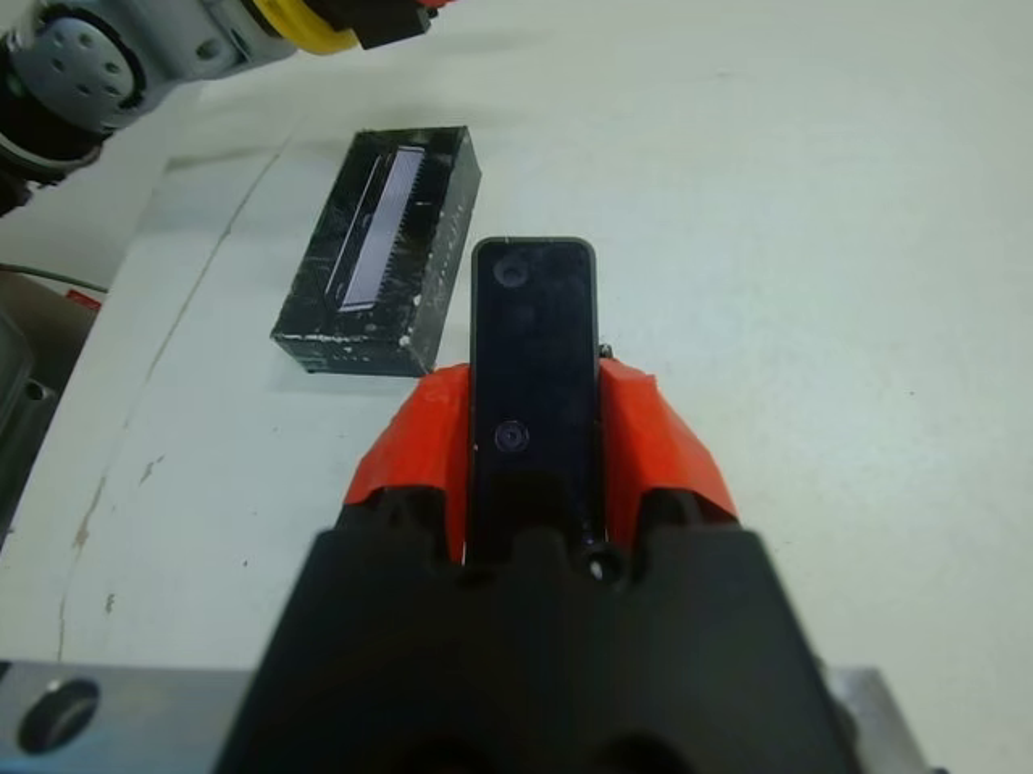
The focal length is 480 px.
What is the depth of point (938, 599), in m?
0.129
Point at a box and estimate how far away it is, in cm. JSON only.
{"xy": [363, 310], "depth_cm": 16.8}
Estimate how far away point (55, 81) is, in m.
0.180
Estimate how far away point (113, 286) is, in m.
0.230
